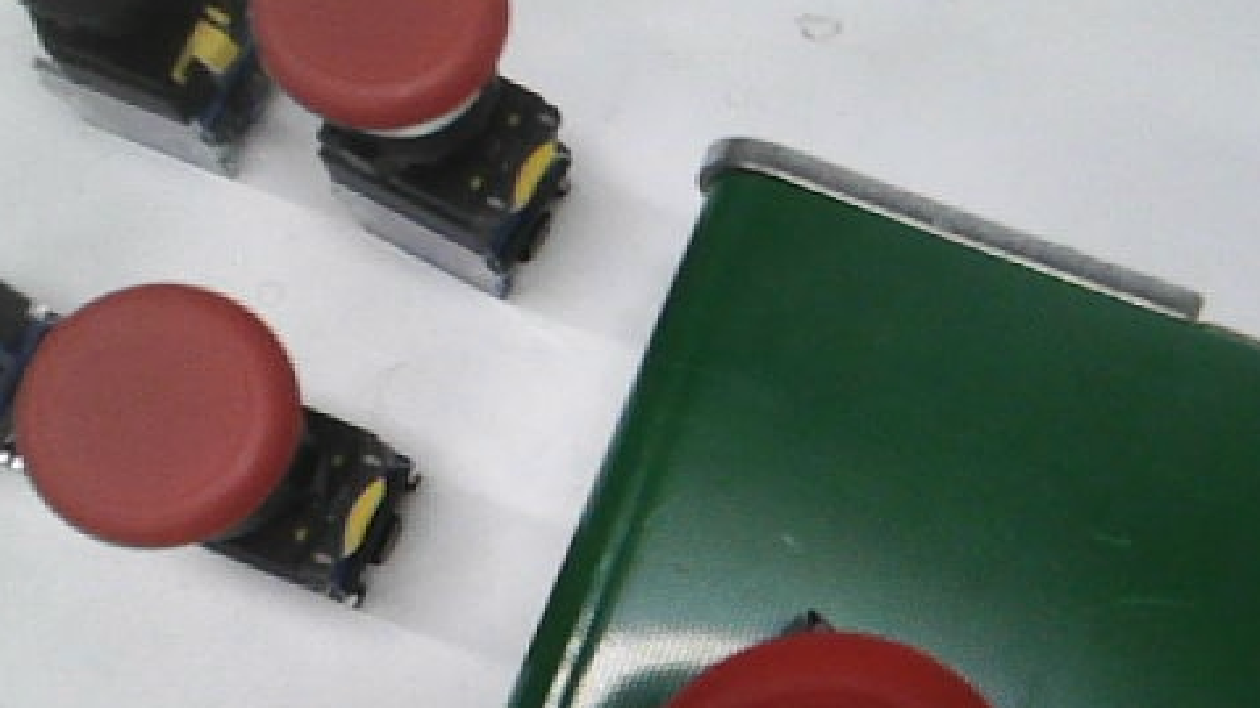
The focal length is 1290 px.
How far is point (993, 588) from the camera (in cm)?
19.1
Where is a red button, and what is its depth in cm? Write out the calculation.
Location: (159, 406)
Edge pixels: (159, 285), (159, 546)
Size in pixels = 546 - 285 = 261 px
True size ~ 3.7 cm
Depth = focal length * true size / size in pixels = 1290 * 3.7 / 261 = 18.3 cm
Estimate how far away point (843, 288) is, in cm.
19.6
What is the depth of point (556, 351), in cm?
26.2
